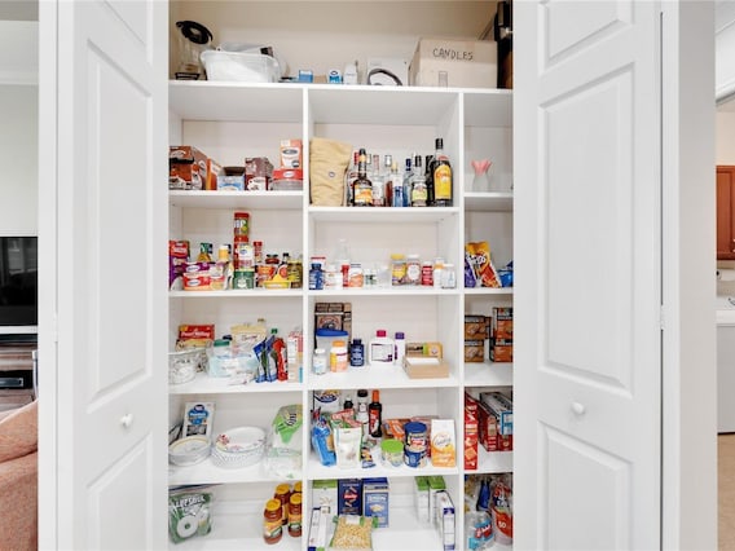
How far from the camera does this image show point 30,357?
207 cm

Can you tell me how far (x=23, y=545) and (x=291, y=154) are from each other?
62.8 inches

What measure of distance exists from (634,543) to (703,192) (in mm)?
924

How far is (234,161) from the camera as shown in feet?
5.95

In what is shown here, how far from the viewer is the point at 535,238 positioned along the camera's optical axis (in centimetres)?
119

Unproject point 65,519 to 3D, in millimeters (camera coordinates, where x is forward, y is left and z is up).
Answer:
(831, 676, -546)

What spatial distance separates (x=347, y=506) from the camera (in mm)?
1729

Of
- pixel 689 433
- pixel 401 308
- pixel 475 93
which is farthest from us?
pixel 401 308

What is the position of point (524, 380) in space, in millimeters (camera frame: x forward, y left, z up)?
(1250, -537, -360)

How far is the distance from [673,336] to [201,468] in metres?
1.70

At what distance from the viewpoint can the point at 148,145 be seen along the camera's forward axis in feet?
3.69

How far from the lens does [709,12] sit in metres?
0.88

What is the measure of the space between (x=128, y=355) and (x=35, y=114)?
7.28ft

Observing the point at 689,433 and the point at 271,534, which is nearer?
the point at 689,433

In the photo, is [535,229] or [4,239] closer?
[535,229]

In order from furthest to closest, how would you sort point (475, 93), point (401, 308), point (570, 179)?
point (401, 308)
point (475, 93)
point (570, 179)

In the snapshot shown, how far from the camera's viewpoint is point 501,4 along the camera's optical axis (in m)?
1.58

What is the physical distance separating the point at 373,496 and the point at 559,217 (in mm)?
1456

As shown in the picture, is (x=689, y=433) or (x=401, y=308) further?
(x=401, y=308)

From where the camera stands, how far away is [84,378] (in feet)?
2.81

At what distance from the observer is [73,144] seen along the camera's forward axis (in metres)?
0.82

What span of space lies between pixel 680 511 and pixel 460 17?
218 cm

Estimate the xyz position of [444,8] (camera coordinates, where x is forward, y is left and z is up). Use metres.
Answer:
(1.89, -0.40, 1.38)
